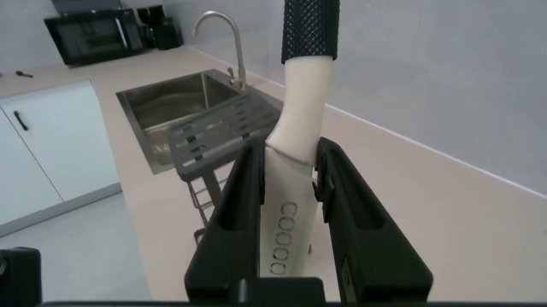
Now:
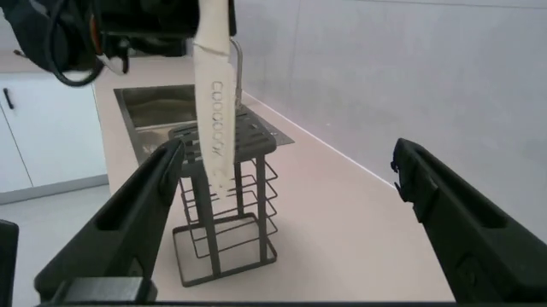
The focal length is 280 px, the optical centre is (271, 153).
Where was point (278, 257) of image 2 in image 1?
[313, 249]
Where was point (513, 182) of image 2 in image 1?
out of view
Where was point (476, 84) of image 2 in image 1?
[521, 11]
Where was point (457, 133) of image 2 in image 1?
[500, 75]
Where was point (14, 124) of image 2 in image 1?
[32, 144]
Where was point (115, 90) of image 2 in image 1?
[118, 94]
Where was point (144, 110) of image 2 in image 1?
[150, 109]
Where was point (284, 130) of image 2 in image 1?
hidden
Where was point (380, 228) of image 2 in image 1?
[423, 198]
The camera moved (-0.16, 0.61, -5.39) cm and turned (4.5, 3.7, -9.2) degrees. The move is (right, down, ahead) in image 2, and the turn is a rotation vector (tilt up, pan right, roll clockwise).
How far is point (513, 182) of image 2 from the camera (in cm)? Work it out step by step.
Same point in image 1: out of view, so can't triangulate
Depth ≈ 49.0 cm
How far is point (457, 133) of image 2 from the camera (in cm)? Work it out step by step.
Same point in image 1: (500, 75)
Lens distortion: small
Without the rotation = (500, 75) rotated by (-4.5, -3.7, 9.2) degrees = (476, 135)
Shift in x = 476 - 457 = 19 px
Pixels from centre = 476 - 271 = 205 px
Depth = (focal length · move right - pixels from centre · move ahead) / shift = (280 · (-0.16) - 205 · (-5.39)) / 19 = (-44.8 - (-1104.95)) / 19 = 1060.15 / 19 = 55.8 cm
